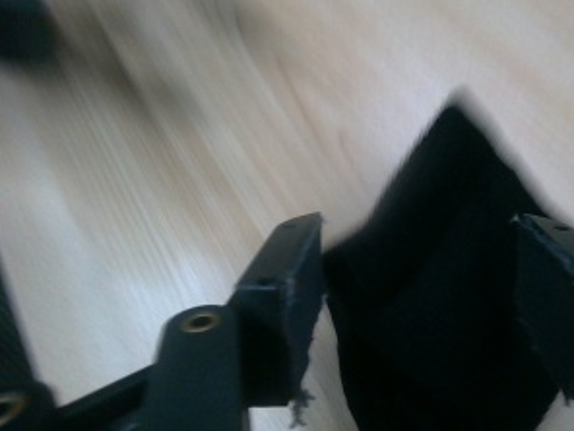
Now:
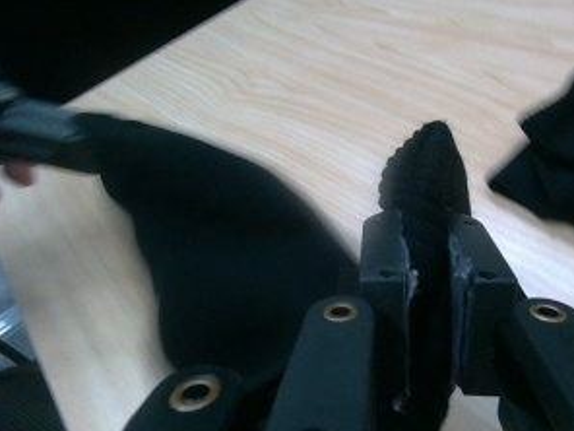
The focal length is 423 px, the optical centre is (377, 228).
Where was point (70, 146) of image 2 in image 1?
out of view
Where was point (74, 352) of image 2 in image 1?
[44, 216]
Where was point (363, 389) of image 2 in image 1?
on the gripper
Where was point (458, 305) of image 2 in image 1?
on the gripper
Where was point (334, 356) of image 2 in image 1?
on the gripper
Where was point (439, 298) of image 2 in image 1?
on the gripper
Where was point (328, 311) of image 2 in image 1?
on the gripper
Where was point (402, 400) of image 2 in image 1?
on the gripper
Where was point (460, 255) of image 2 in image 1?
on the gripper
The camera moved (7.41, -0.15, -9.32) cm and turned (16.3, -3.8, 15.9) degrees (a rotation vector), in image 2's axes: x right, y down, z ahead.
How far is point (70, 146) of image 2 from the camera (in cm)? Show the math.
Match in image 1: out of view, so can't triangulate
Depth ≈ 18.4 cm
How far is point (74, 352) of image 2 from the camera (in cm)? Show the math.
Match in image 1: (44, 216)
Lens distortion: small
Corrected for the turn = (44, 216) rotated by (-16.3, 3.8, -15.9) degrees = (94, 426)
Disparity in y = 426 − 352 = 74 px
Pixels from centre = 426 − 228 = 198 px
Depth = (focal length × move down − pixels from centre × move ahead) / disparity = (423 × (-0.15) − 198 × (-9.32)) / 74 = (-63.45 − (-1845.36)) / 74 = 1781.91 / 74 = 24.1 cm
